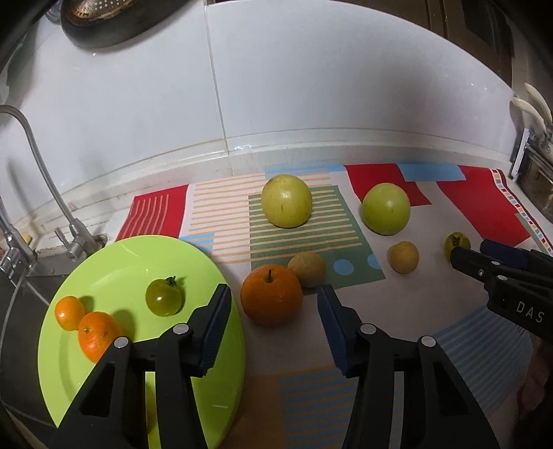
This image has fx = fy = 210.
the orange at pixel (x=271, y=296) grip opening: 1.5 inches
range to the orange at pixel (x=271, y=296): 4.7 inches
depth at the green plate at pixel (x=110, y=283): 6.2 inches
